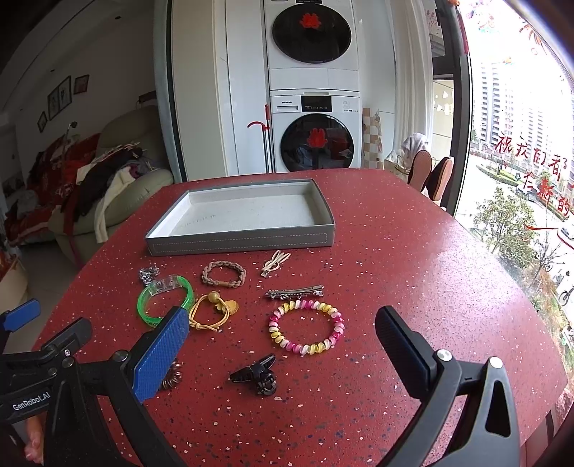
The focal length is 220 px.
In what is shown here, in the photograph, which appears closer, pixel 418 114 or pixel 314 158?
pixel 418 114

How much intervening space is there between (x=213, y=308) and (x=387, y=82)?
5.959ft

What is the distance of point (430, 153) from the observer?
2.781 feet

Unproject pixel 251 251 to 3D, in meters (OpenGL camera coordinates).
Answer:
(-0.043, -0.008, -0.320)

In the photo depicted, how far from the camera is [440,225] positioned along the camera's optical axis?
34.7cm

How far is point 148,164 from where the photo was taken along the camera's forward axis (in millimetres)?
1145

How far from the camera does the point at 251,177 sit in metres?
0.631

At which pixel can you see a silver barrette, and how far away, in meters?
[294,293], 0.239 meters

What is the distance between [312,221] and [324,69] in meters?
1.286

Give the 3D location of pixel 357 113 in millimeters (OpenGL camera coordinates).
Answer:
(508, 874, -1210)

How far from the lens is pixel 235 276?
0.277 meters

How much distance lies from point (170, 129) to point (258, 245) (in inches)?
46.42

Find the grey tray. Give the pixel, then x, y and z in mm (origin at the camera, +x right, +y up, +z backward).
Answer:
(240, 241), at (-57, 5, -309)

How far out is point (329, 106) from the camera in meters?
1.193

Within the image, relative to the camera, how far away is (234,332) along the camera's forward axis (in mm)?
206

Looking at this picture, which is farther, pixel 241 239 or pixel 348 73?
pixel 348 73

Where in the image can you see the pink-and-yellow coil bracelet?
(307, 329)

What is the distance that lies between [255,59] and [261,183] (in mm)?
1221

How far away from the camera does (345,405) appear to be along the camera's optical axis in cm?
13.6

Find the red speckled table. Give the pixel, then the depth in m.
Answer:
(412, 251), 0.293 m

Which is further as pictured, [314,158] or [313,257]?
[314,158]
